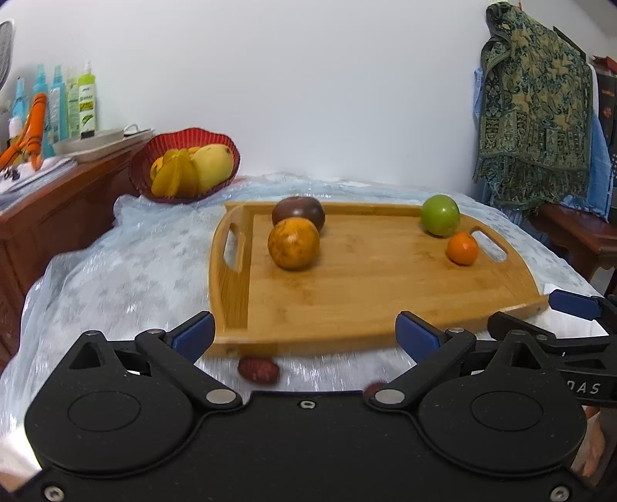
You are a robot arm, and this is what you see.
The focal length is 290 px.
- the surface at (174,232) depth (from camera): 36.8 centimetres
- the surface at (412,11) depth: 55.4 centimetres
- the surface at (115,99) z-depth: 58.8 centimetres
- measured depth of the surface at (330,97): 66.8 centimetres
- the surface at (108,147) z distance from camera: 41.8 centimetres
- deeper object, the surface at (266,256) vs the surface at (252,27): The surface at (252,27)
